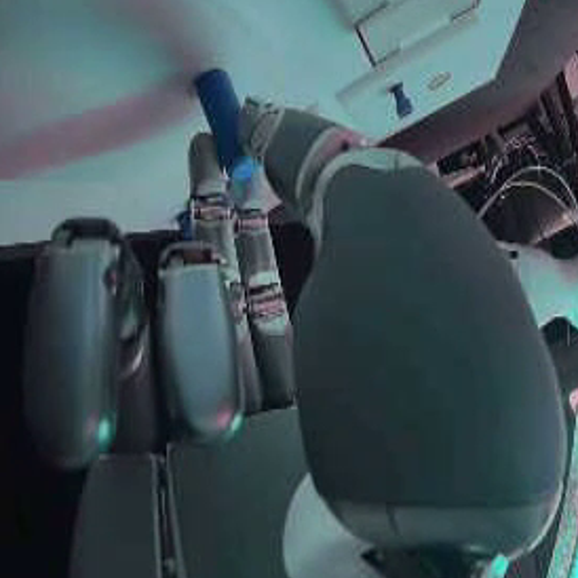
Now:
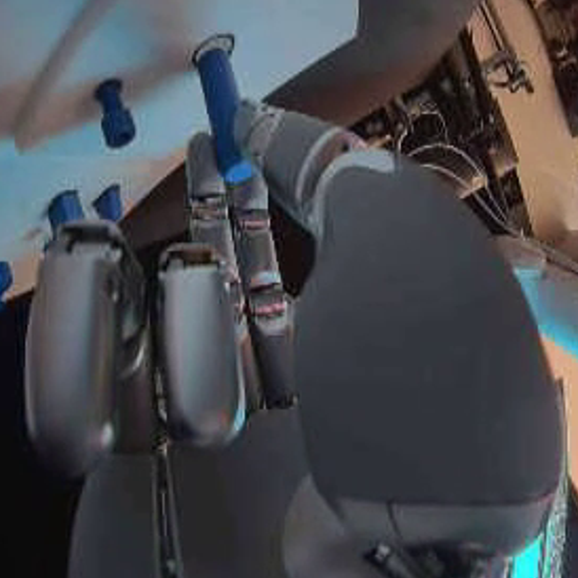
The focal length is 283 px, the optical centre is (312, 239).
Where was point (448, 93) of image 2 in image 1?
[545, 128]
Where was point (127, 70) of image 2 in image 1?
[407, 81]
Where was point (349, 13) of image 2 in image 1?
[494, 67]
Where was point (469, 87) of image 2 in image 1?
[564, 123]
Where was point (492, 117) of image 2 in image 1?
out of view
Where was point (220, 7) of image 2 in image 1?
[451, 61]
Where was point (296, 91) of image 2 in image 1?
[448, 113]
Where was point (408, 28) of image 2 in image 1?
[522, 75]
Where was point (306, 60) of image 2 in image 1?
[464, 93]
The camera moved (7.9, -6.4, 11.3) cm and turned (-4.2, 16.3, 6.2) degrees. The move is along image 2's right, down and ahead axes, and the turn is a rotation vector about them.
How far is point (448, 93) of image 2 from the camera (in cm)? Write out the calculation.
In image 1: (545, 128)
Lens distortion: too large to triangulate
Depth ≈ 52.3 cm
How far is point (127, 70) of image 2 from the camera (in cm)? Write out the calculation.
In image 1: (407, 81)
Lens distortion: too large to triangulate
Depth ≈ 9.3 cm
